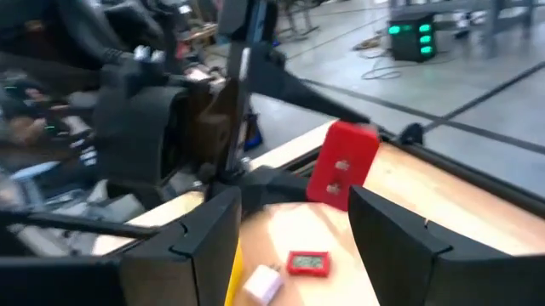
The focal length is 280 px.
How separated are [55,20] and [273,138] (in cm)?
255.8

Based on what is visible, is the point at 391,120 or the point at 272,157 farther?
the point at 391,120

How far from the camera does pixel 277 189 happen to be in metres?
0.182

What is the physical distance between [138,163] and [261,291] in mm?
324

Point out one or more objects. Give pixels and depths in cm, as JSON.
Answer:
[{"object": "red block", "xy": [341, 164], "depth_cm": 14.9}]

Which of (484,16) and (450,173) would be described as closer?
(450,173)

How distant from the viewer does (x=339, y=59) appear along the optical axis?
13.488 ft

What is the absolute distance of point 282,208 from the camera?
0.558m

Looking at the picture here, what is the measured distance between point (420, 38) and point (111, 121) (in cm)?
354.1

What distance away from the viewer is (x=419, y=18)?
9.586 ft

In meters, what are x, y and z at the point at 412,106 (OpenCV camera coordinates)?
(1.223, -0.386, 2.386)

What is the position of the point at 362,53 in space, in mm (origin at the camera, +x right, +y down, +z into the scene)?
(1318, -1409, 3996)

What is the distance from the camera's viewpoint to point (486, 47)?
2.698 metres

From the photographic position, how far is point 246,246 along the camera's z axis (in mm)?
505

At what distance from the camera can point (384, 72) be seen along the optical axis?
319.5 centimetres

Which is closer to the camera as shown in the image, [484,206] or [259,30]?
[259,30]

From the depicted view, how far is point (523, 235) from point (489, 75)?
268.9 cm

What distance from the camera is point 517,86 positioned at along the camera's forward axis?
2.135m
